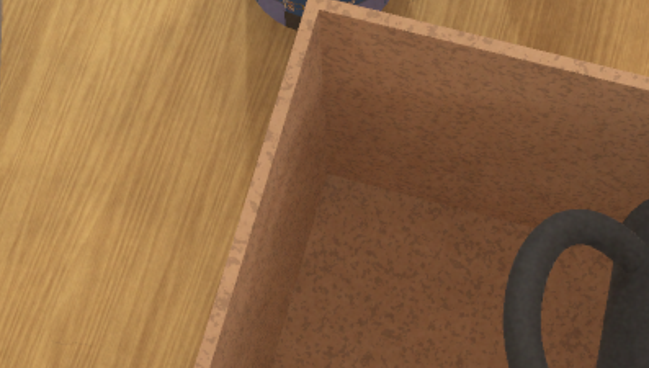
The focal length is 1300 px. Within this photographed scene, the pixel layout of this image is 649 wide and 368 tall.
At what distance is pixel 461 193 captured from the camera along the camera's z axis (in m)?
0.520

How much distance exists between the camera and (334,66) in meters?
0.426

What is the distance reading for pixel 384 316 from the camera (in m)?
0.528

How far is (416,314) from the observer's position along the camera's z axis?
528 millimetres

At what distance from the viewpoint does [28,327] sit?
532mm

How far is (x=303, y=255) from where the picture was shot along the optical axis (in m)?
0.534

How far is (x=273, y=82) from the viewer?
0.561 metres

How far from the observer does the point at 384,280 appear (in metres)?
0.532
